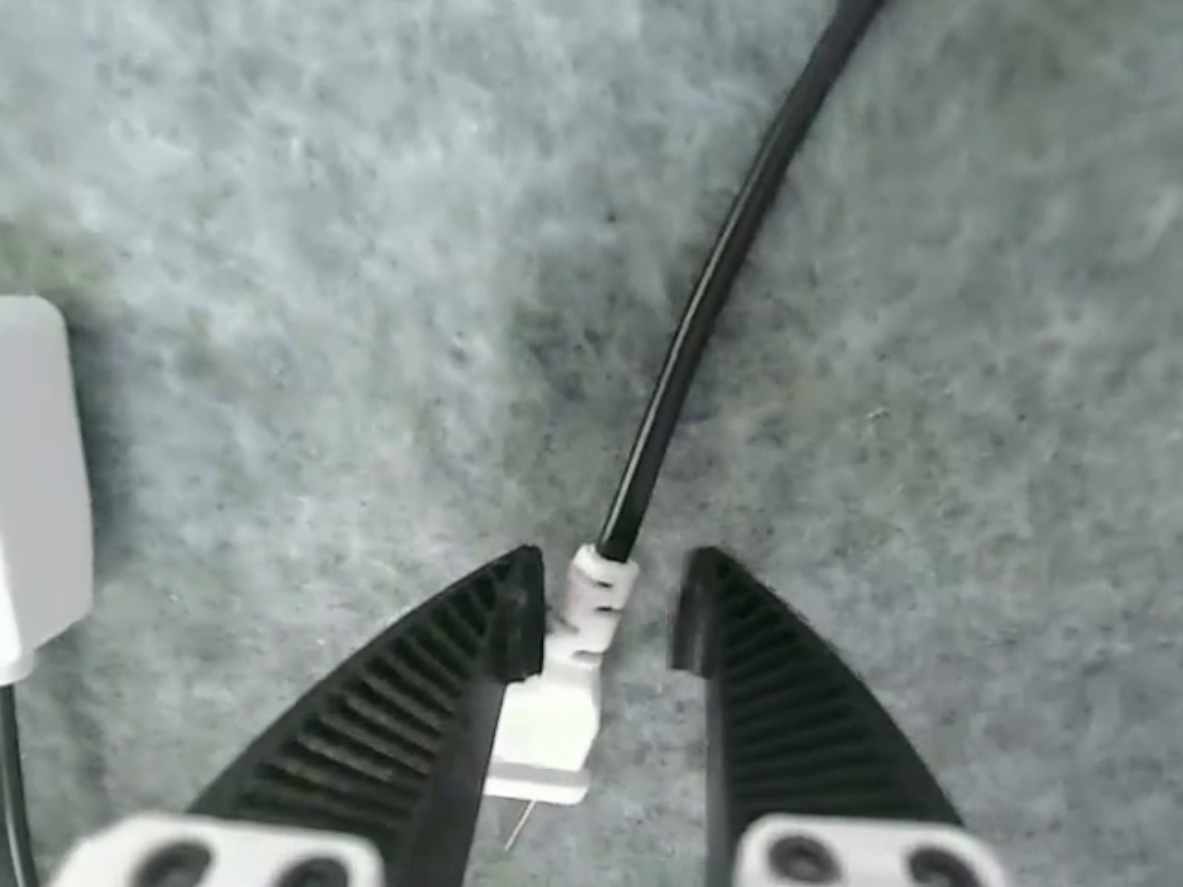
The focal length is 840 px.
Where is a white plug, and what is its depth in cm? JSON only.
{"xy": [47, 558], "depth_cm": 12.4}
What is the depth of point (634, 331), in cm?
12.1
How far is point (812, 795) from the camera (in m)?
0.082
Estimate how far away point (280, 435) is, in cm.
13.2
